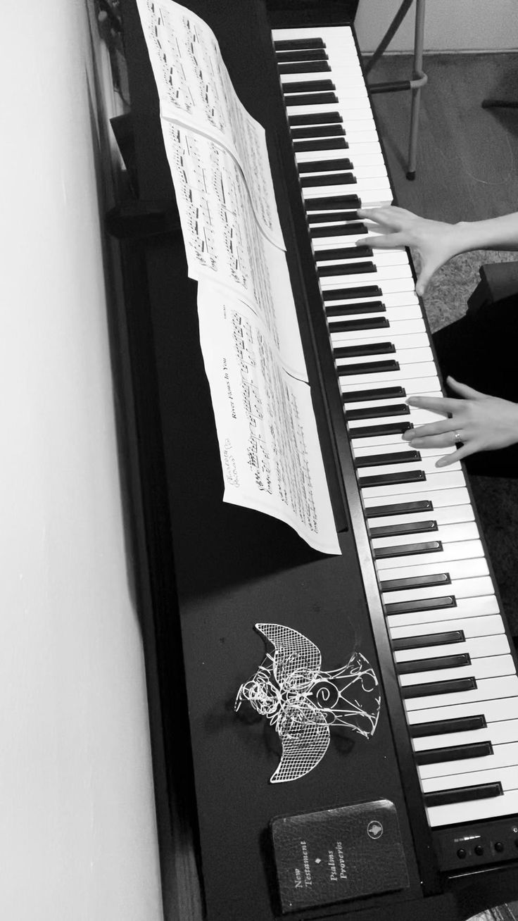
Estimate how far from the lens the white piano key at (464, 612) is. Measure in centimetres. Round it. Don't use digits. One hundred thirty-one centimetres
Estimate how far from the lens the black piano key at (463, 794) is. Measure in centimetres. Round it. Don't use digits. One hundred nineteen centimetres
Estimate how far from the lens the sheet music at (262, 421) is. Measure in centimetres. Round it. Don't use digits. One hundred eleven centimetres
